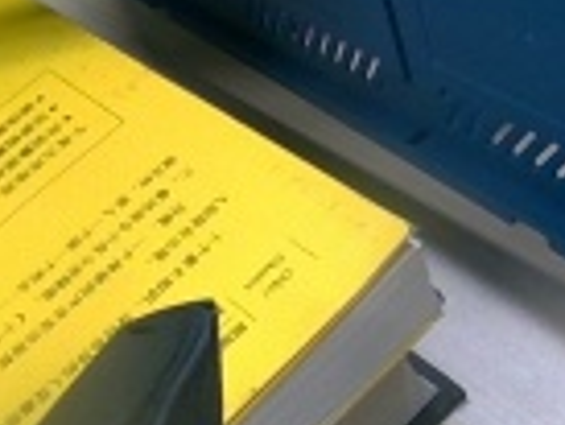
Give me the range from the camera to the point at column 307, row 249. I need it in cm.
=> 14.8
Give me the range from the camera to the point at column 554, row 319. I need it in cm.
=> 18.8
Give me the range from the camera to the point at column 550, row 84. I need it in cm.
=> 17.4
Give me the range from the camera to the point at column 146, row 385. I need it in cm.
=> 8.2
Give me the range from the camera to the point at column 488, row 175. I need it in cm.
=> 21.4
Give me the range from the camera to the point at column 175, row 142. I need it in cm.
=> 17.8
